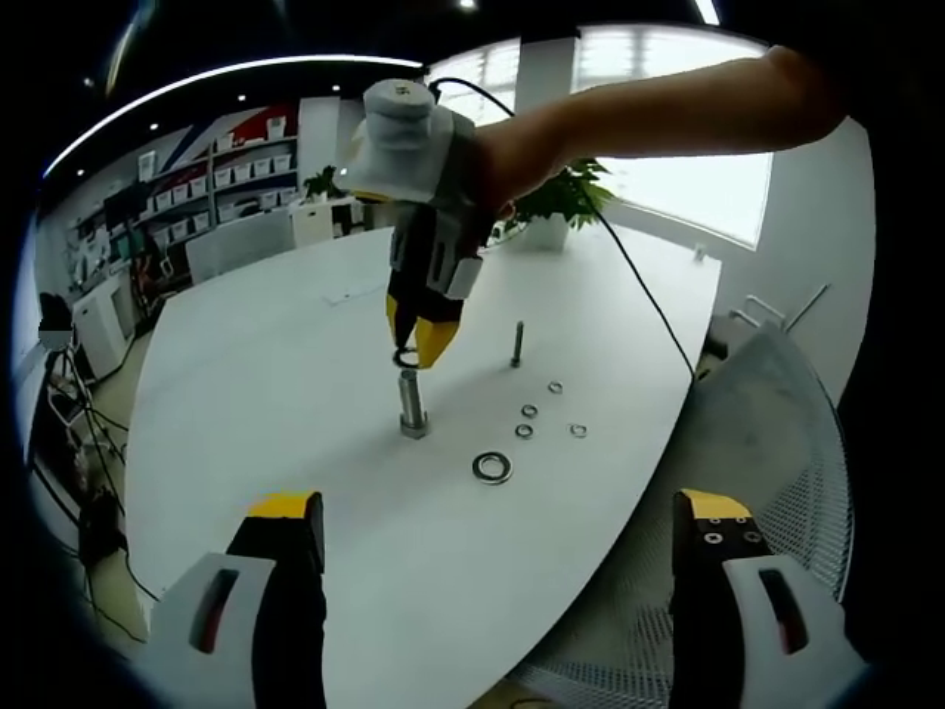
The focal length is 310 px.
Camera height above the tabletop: 0.232 meters.
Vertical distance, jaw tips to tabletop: 0.119 meters.
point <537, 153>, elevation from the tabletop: 0.249 meters.
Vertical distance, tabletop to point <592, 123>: 0.280 meters.
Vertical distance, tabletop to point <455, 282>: 0.161 meters.
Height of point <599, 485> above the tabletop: 0.000 meters.
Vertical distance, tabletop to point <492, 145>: 0.252 meters.
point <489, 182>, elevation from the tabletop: 0.226 meters.
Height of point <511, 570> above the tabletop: 0.000 meters.
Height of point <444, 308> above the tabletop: 0.141 meters.
